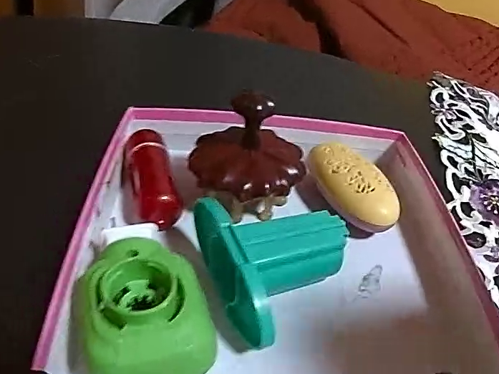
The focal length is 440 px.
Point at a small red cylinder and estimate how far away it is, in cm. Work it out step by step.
Pixel: (148, 177)
Endpoints: (129, 186), (172, 174)
Span in pixels = √((172 − 129)² + (186 − 174)²) = 45 px
True span ≈ 2.4 cm
Depth = focal length × true span / span in pixels = 440 × 2.4 / 45 = 23.5 cm
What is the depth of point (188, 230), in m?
0.24
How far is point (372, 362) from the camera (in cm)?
19.0
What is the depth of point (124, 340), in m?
0.15
